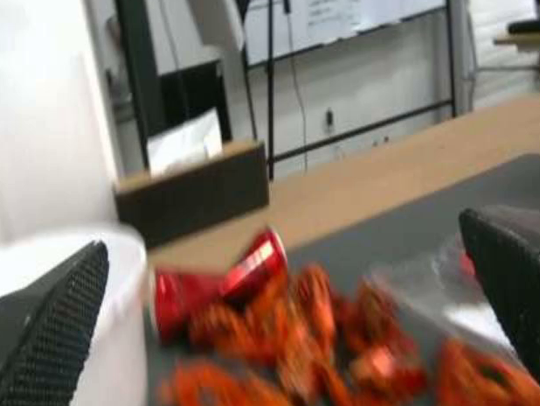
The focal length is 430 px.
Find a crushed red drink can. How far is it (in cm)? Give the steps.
Position in the image: (183, 292)
Opposite edges: (150, 312), (281, 243)
Span in the image = sqrt((281 - 150)**2 + (312 - 243)**2) = 148 px
Actual span ~ 13.2 cm
Distance = focal length * actual span / span in the image = 430 * 13.2 / 148 = 38.4 cm
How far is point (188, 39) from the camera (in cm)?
262.7
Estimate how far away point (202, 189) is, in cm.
62.0
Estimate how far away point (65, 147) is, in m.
0.63
